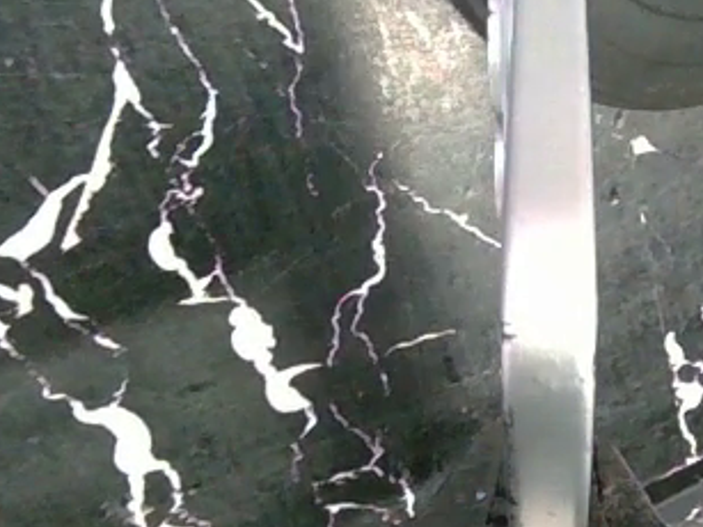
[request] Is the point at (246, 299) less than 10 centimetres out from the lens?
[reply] no
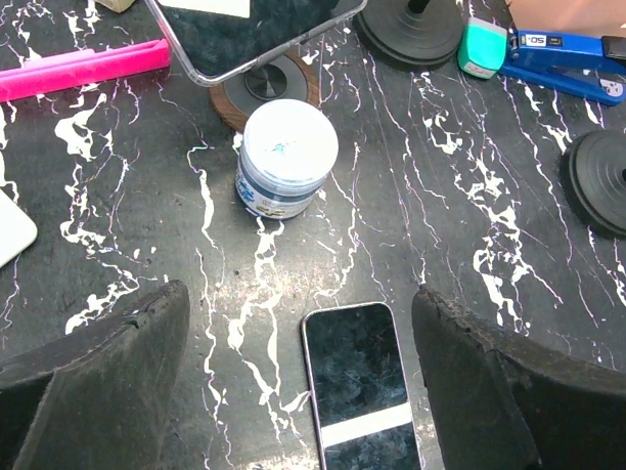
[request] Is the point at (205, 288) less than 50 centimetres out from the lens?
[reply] yes
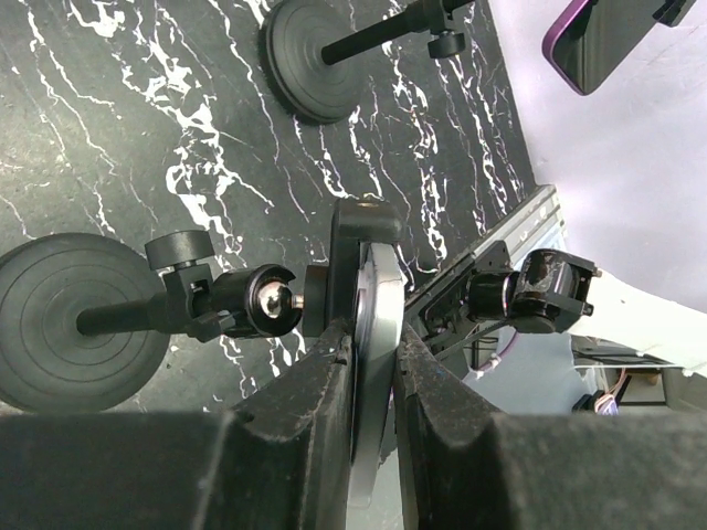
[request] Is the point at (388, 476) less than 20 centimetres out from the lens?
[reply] no
